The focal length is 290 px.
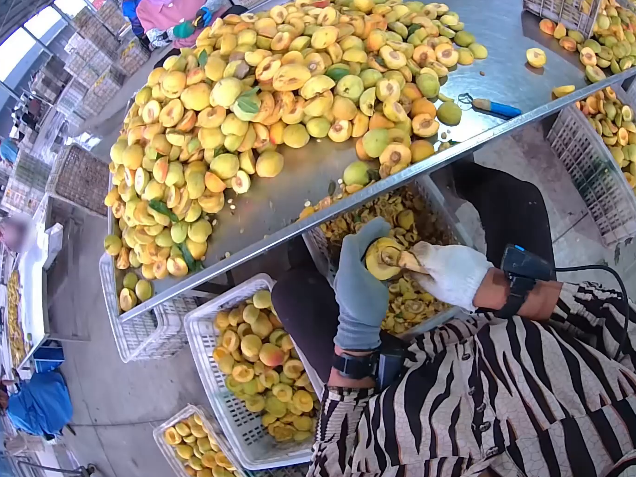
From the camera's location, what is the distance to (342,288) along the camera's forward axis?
1.243 feet

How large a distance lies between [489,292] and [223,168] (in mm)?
574

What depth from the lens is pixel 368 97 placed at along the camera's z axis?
52.5cm

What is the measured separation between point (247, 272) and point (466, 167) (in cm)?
80.5

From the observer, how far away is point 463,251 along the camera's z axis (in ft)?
1.163

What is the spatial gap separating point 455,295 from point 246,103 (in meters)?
0.507

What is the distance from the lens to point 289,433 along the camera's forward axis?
0.769 meters

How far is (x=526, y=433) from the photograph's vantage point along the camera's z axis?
14.8 cm

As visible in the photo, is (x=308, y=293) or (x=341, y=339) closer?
(x=341, y=339)

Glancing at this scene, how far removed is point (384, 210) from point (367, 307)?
49.3cm

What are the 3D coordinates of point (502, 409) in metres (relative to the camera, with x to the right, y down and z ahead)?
(0.169, 0.169, 0.193)

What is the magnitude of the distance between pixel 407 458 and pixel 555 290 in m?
0.275

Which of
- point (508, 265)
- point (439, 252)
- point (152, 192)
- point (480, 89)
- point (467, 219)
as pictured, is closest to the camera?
point (508, 265)

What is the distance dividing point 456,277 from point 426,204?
1.513 feet

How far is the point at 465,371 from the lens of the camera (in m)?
0.301

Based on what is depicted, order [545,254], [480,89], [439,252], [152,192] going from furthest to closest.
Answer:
[152,192], [480,89], [545,254], [439,252]

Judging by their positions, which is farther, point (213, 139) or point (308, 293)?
point (213, 139)

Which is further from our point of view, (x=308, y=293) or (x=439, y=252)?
(x=308, y=293)

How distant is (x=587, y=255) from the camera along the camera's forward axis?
642 mm

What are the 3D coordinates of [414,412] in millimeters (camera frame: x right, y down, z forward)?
(102, 197, 262)

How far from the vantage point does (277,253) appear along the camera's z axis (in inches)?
40.39

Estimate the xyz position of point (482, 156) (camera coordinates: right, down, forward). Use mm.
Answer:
(581, -291, 861)

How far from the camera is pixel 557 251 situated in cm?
70.1
